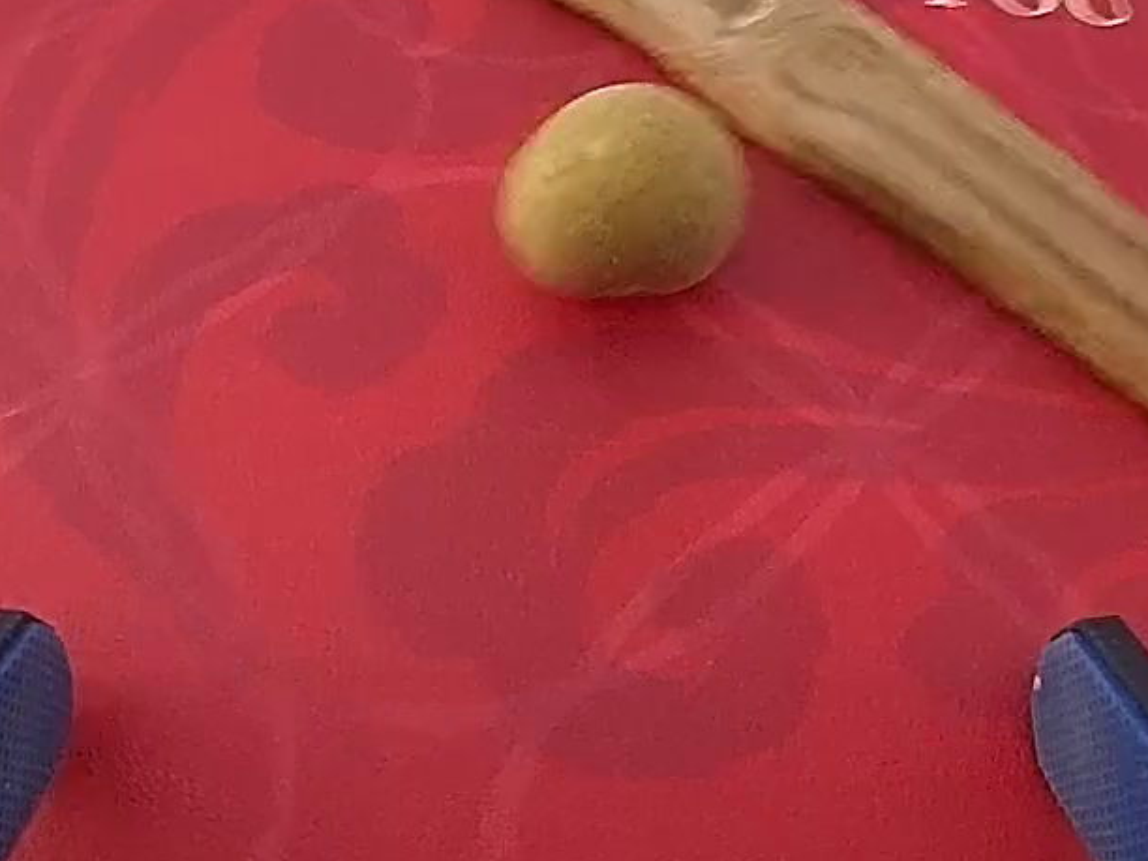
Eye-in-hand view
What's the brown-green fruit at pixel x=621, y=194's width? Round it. About 3cm
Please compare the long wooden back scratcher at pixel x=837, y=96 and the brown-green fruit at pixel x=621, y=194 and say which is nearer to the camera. The brown-green fruit
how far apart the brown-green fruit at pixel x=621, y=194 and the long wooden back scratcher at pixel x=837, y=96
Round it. About 4cm
